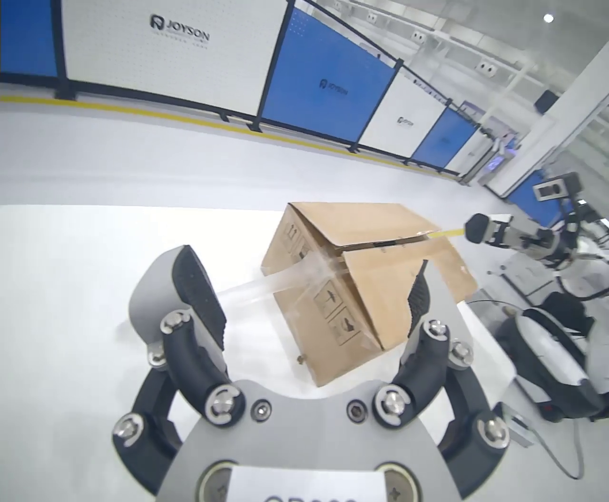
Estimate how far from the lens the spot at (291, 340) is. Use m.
About 0.38 meters
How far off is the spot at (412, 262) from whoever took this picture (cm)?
About 36 centimeters
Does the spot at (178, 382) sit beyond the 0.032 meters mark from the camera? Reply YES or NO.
YES
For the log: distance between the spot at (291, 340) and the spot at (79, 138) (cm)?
About 190 centimeters
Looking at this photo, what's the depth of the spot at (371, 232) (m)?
About 0.36 meters
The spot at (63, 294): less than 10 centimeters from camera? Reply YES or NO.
NO
